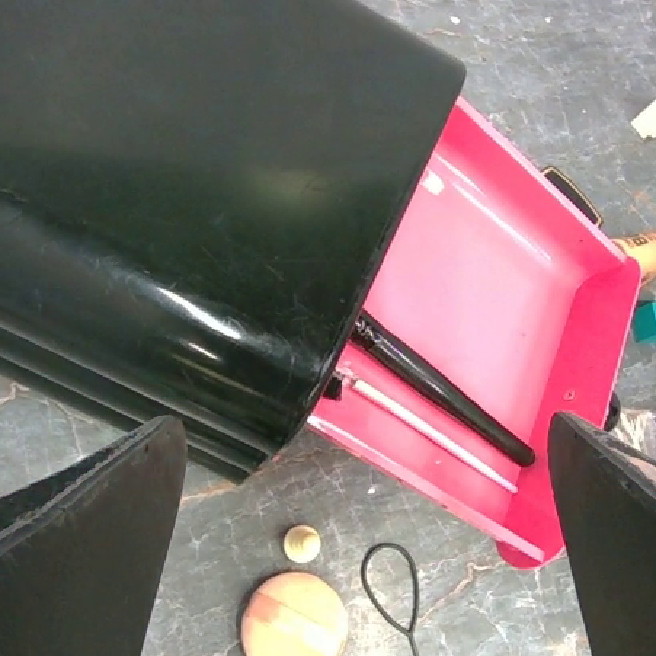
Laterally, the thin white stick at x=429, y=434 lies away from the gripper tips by 2.9 cm to the right.
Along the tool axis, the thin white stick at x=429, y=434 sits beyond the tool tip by 7.0 cm.
